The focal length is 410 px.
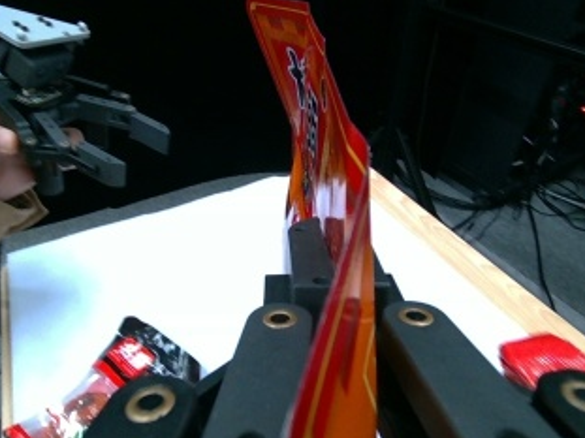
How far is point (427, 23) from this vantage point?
1.388 meters

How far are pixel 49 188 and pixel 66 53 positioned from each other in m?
0.127

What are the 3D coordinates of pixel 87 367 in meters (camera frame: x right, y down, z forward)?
(-0.209, 0.152, 0.413)

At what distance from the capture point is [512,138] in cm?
153.4

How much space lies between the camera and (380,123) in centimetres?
167.3

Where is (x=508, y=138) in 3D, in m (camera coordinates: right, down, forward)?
(0.816, -0.305, 1.544)

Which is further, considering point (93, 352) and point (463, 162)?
point (463, 162)

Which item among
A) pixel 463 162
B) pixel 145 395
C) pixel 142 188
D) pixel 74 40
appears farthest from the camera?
pixel 463 162

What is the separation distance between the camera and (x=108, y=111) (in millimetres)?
357

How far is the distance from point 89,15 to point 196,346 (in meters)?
0.916

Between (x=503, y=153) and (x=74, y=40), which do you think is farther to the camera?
(x=503, y=153)

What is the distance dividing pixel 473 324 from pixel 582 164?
1.935m

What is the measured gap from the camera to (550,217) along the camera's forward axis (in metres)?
1.704

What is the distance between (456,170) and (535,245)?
428 mm

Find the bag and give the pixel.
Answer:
(318, 138)

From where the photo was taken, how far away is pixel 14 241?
1.333 meters

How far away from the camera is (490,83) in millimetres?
1492

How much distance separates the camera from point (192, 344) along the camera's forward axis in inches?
17.21
